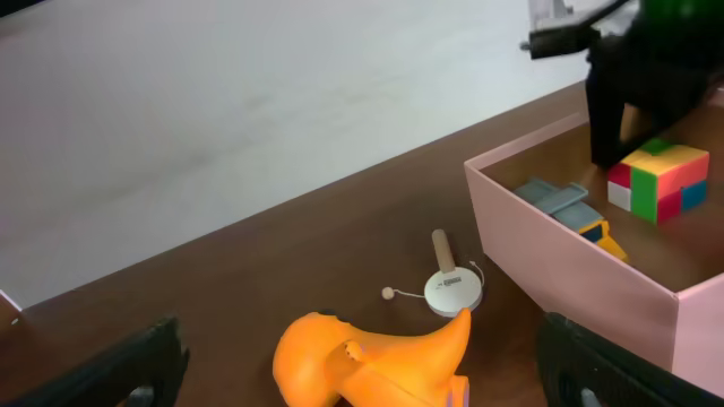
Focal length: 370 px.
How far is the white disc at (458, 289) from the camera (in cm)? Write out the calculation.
Real size ~ 5.1 cm
Endpoints: (426, 301), (482, 281)
Size in the image = sqrt((482 - 426)**2 + (301 - 281)**2) = 59 px
Distance from the camera = focal length * real size / size in the image = 370 * 5.1 / 59 = 32.0 cm
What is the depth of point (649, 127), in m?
0.28
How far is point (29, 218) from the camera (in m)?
0.57
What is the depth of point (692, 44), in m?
0.22
